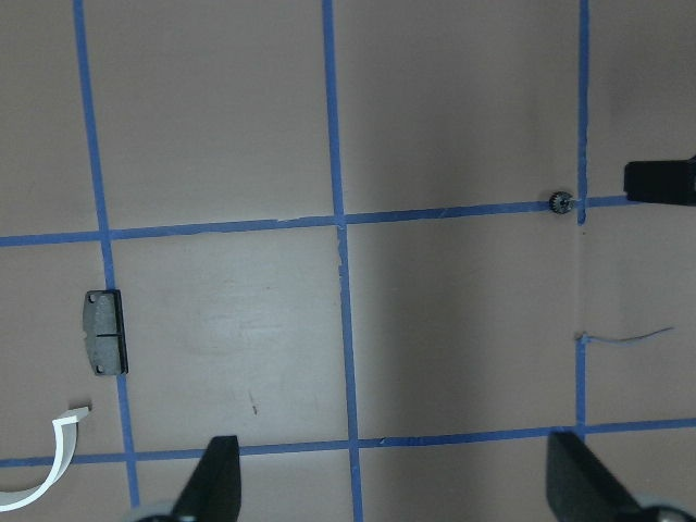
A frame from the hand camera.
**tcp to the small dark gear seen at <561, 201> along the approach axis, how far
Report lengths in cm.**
30.2

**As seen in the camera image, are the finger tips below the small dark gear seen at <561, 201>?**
yes

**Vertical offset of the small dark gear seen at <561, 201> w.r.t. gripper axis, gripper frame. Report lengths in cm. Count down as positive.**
-8.1

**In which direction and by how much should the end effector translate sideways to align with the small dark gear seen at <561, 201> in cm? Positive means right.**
17.7

